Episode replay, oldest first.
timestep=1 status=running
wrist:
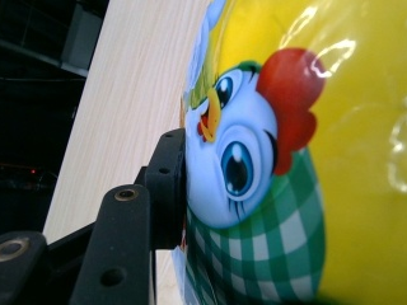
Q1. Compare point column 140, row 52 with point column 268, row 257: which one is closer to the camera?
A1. Point column 268, row 257 is nearer.

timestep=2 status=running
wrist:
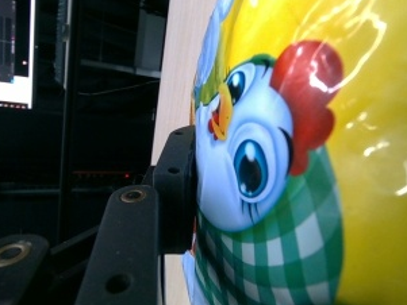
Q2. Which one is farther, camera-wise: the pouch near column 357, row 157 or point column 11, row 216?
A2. That's point column 11, row 216.

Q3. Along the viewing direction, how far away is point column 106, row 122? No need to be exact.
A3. Depth: 174 cm.

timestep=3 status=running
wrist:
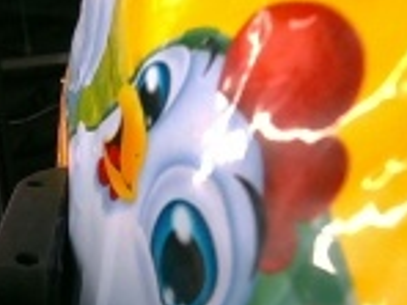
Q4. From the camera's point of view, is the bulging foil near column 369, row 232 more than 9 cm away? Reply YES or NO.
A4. NO.

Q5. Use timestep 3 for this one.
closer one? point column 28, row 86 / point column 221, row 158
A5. That would be point column 221, row 158.

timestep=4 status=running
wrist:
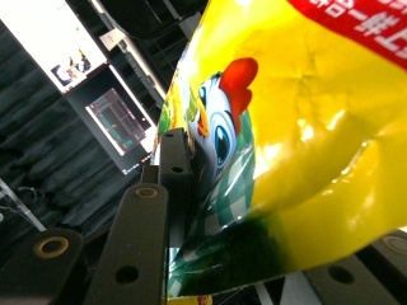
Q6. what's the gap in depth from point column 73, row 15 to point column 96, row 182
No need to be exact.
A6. 63 cm.

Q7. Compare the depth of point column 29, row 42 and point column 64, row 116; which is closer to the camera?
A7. That would be point column 29, row 42.

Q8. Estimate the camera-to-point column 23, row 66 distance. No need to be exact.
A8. 226 cm from the camera.

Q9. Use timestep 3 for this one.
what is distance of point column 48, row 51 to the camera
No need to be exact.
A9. It's 210 cm away.

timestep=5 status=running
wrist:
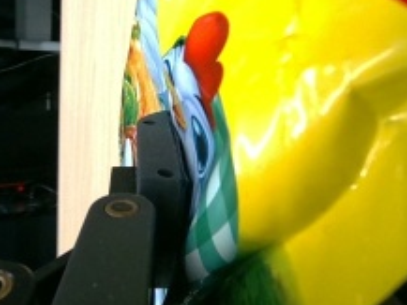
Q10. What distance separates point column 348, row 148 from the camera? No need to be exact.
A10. It's about 5 cm away.

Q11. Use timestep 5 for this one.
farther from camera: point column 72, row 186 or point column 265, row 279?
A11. Point column 72, row 186 is farther.

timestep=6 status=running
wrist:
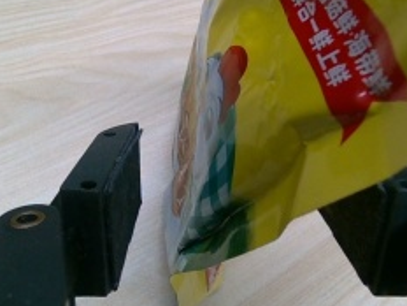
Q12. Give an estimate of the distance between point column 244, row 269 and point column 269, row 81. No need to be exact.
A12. Looks like 11 cm.

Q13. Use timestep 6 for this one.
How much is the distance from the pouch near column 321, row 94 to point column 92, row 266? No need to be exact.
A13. approx 6 cm

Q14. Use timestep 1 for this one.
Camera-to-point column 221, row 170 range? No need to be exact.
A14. Looks like 7 cm.

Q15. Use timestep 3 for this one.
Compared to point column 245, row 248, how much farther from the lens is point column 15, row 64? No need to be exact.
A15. By about 167 cm.

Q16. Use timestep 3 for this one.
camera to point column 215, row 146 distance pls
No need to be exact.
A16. It's 7 cm away.

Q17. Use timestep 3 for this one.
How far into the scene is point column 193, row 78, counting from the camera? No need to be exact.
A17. 7 cm, roughly.

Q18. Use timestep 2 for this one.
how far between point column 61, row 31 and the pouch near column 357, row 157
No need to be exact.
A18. ~177 cm

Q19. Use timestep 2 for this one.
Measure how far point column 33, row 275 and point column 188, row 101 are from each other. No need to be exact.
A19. 37 cm or so.

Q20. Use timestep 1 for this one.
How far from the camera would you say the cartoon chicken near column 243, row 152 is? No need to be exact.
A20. The cartoon chicken near column 243, row 152 sits about 7 cm away.

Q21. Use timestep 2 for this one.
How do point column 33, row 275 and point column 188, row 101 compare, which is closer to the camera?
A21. It looks like point column 33, row 275 is nearer.

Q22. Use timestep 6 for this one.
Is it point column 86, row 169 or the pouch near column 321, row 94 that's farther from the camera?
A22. The more distant is point column 86, row 169.

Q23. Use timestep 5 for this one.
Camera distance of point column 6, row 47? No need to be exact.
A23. Close to 163 cm.

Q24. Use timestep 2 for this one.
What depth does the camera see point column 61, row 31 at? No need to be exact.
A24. It's about 153 cm away.

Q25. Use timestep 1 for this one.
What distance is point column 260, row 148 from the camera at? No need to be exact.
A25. The camera is 6 cm from point column 260, row 148.

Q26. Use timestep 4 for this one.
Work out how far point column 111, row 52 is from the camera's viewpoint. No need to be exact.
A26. Approximately 190 cm.

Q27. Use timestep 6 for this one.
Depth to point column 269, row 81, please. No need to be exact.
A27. Maybe 7 cm.

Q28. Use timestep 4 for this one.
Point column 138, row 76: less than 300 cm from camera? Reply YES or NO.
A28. YES.

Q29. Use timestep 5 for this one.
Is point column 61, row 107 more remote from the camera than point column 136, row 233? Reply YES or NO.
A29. YES.

